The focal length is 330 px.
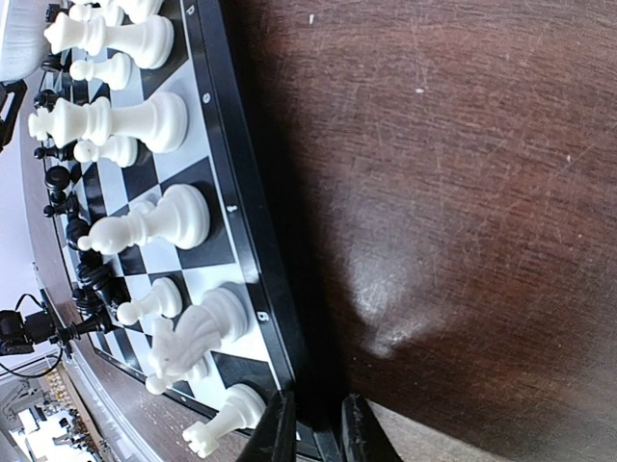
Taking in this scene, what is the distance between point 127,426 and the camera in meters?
0.346

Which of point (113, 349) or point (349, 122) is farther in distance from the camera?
point (113, 349)

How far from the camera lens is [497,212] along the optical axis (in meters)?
0.064

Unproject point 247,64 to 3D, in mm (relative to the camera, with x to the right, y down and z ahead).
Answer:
(-20, -51, 92)

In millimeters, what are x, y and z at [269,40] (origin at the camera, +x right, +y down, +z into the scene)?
(-13, -56, 87)

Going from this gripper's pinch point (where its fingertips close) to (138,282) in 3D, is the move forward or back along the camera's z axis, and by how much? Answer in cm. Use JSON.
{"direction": "forward", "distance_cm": 5.9}

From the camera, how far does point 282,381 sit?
9.2 cm

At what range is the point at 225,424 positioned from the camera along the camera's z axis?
3.96 inches

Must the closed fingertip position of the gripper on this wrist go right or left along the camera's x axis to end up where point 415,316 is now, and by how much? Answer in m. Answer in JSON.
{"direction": "right", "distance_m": 0.025}

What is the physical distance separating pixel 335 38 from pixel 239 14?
4.0cm

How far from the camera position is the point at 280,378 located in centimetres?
9.3

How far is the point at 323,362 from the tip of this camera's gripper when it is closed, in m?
0.014

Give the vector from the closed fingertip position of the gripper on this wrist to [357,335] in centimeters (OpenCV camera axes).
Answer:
(1.1, -2.3, 0.1)

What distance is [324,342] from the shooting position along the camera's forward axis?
99mm

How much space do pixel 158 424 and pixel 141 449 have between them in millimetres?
207

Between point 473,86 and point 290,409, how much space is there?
9.2cm

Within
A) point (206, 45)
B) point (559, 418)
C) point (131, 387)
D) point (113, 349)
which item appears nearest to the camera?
point (559, 418)

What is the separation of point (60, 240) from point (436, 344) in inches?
15.57

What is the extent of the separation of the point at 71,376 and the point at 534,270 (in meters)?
1.000

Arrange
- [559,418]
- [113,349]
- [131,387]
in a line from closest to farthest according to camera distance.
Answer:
[559,418]
[113,349]
[131,387]

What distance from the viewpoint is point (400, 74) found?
69 mm

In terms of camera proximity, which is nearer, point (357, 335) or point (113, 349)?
point (357, 335)

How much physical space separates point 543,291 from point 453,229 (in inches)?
1.03

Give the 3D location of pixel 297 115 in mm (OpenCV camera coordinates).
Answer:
(-4, -32, 87)

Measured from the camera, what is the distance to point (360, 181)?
8.2 cm

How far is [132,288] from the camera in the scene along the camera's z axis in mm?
158
